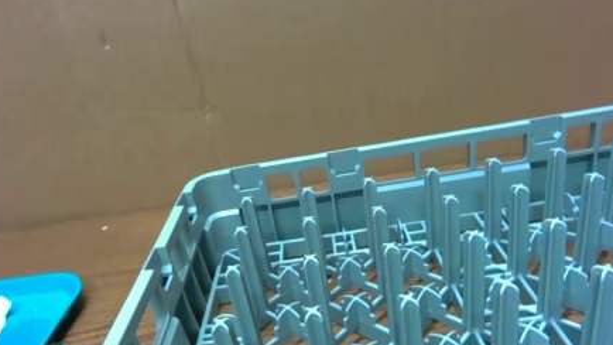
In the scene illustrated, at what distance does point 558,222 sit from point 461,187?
14.1 centimetres

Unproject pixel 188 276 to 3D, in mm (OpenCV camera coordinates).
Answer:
(-98, 86, 371)

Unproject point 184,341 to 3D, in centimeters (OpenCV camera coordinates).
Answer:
(-8.8, 12.2, 32.1)

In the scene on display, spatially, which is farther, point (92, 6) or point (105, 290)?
point (92, 6)

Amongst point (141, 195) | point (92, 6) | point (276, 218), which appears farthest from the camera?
point (141, 195)

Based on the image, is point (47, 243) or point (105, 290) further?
point (47, 243)

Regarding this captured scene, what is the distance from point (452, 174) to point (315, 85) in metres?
0.222

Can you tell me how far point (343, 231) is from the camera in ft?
1.535

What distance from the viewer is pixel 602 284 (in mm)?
247

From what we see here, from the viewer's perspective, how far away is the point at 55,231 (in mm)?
645

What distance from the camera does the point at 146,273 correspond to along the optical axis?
29.8 cm

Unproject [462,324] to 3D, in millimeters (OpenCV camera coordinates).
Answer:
(118, 115, 342)

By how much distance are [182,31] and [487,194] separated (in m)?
0.396

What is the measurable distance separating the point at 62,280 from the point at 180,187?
211 mm

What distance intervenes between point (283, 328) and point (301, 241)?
135 mm

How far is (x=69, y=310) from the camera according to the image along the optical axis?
0.446 m

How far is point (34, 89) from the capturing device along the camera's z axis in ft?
1.948

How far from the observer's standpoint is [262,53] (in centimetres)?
57.4

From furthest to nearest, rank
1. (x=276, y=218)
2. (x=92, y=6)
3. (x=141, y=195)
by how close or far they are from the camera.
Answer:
1. (x=141, y=195)
2. (x=92, y=6)
3. (x=276, y=218)

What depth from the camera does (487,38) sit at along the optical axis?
0.569 meters

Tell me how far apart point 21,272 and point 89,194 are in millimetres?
145

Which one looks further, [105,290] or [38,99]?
[38,99]

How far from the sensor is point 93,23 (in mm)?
560
